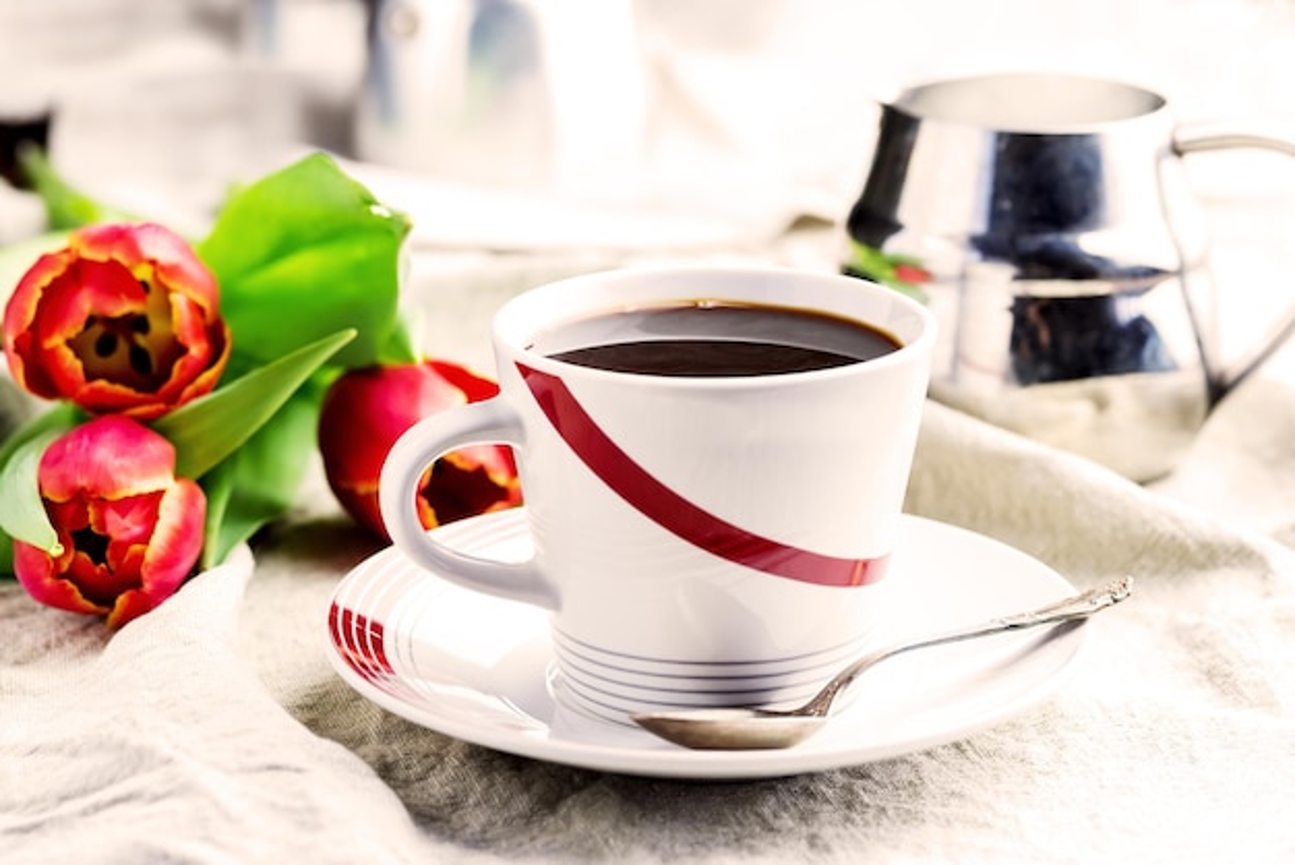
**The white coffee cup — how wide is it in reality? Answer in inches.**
about 3.3 in

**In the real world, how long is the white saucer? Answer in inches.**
about 5.9 in

